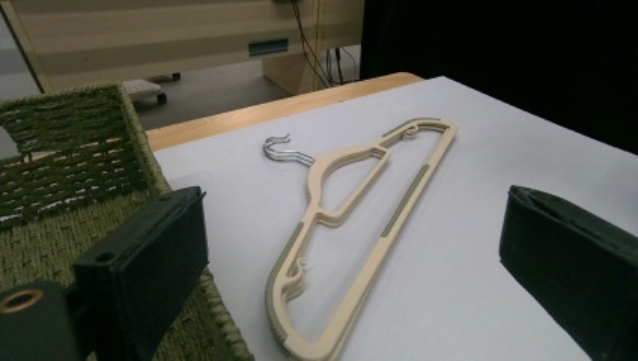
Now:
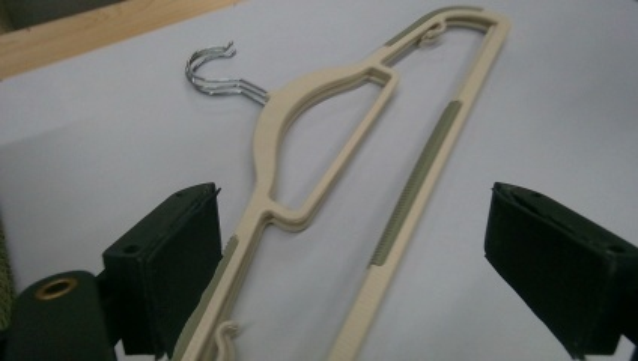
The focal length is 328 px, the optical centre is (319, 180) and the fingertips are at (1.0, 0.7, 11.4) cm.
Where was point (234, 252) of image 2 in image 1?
[302, 228]
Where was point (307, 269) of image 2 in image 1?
[343, 243]
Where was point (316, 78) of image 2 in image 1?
[342, 151]
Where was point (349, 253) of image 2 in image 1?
[366, 234]
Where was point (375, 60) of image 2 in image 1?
[376, 144]
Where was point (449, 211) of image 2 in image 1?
[426, 219]
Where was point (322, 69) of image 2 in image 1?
[345, 148]
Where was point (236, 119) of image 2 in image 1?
[294, 173]
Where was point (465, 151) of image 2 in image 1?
[433, 190]
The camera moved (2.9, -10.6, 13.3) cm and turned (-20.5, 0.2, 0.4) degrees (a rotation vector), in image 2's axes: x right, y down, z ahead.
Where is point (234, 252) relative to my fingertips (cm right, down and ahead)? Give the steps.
Match in image 1: (302, 228)
Lens distortion: small
Corrected for the turn = (302, 228) rotated by (20.5, -0.2, -0.4) degrees = (301, 109)
Parallax in y = 109 − 252 = -143 px
Pixels from centre = 109 − 180 = -71 px
Depth = (focal length × move down − pixels from centre × move ahead) ÷ parallax = (328 × (-10.6) − (-71) × 13.3) ÷ (-143) = (-3476.8 − (-944.3)) ÷ (-143) = -2532.5 ÷ (-143) = 17.7 cm
Right of the camera = (x − centre x) × depth ÷ focal length = (234 − 319) × 17.7 ÷ 328 = -4.6 cm
Down from the camera = (y − centre y) × depth ÷ focal length = (252 − 180) × 17.7 ÷ 328 = 3.9 cm
Offset = (right, down, depth) − fingertips = (-4.6, 3.9, 17.7) − (1.0, 0.7, 11.4) = (-5.6, 3.2, 6.3) cm
Between the fingers? no
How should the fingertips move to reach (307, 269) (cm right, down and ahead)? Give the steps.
Match in image 1: (343, 243)
Lens distortion: small
Corrected for the turn = (343, 243) rotated by (20.5, -0.2, -0.4) degrees = (342, 124)
Parallax in y = 124 − 269 = -145 px
Pixels from centre = 124 − 180 = -56 px
Depth = (focal length × move down − pixels from centre × move ahead) ÷ parallax = (328 × (-10.6) − (-56) × 13.3) ÷ (-145) = (-3476.8 − (-744.8)) ÷ (-145) = -2732 ÷ (-145) = 18.8 cm
Right of the camera = (x − centre x) × depth ÷ focal length = (307 − 319) × 18.8 ÷ 328 = -0.7 cm
Down from the camera = (y − centre y) × depth ÷ focal length = (269 − 180) × 18.8 ÷ 328 = 5.1 cm
Offset = (right, down, depth) − fingertips = (-0.7, 5.1, 18.8) − (1.0, 0.7, 11.4) = (-1.7, 4.4, 7.4) cm
Between the fingers? no
